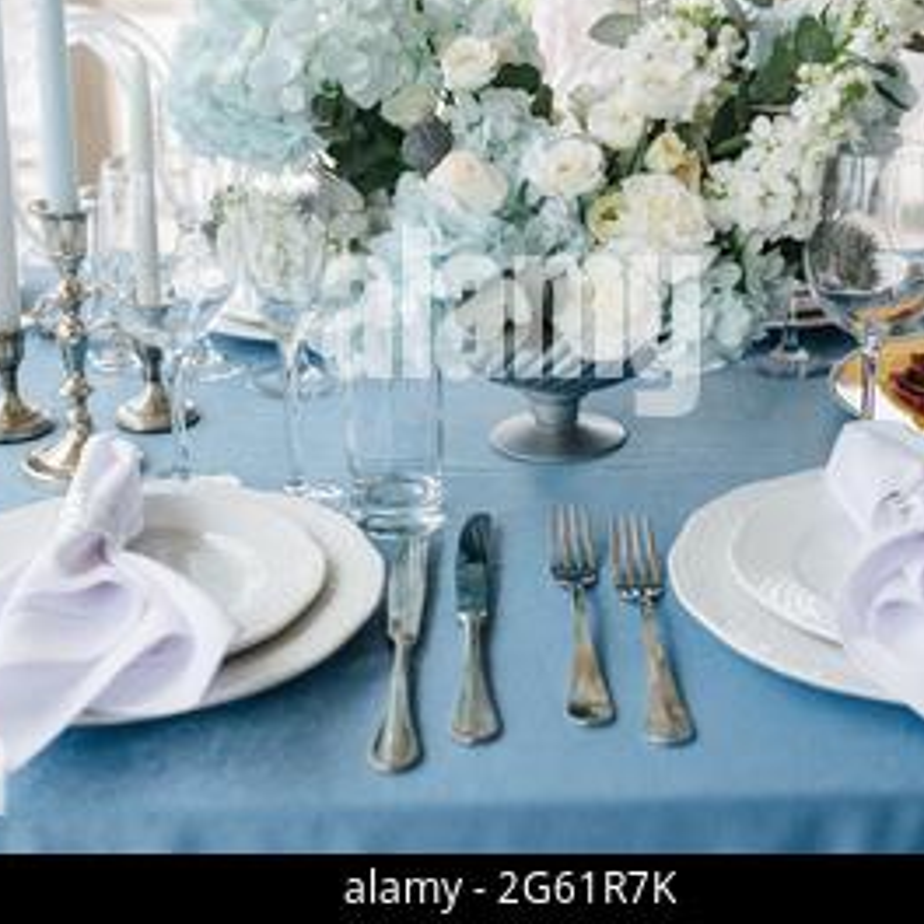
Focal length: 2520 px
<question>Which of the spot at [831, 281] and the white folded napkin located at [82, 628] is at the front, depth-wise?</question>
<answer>the white folded napkin located at [82, 628]</answer>
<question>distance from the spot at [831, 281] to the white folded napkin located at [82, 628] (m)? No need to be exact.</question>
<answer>0.5 meters</answer>
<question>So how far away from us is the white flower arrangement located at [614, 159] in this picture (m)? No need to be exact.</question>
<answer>1.6 meters</answer>
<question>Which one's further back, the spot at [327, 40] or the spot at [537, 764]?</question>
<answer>the spot at [327, 40]</answer>
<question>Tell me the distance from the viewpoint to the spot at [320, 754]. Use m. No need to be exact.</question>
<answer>1.3 meters</answer>
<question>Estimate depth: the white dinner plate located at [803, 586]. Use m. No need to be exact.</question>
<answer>1.4 meters</answer>
